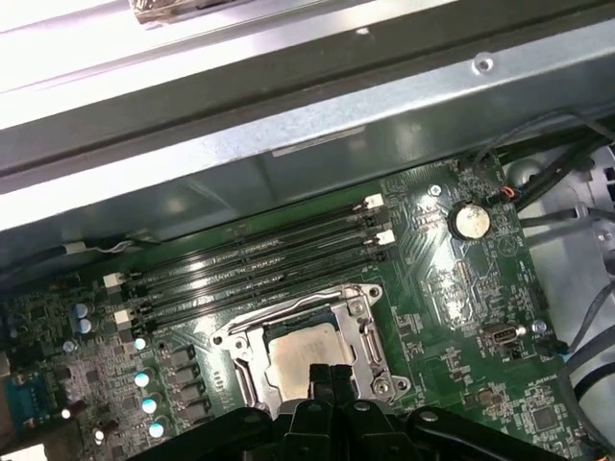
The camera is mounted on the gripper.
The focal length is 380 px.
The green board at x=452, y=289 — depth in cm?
22.3
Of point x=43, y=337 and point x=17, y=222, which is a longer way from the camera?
point x=43, y=337
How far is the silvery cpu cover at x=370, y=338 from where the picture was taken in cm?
21.5
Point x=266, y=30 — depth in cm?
25.2
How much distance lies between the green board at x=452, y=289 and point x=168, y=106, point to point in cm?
19.6
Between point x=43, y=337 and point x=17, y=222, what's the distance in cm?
18.4
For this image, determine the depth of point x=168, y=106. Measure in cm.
7.2
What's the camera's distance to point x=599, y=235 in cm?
23.8
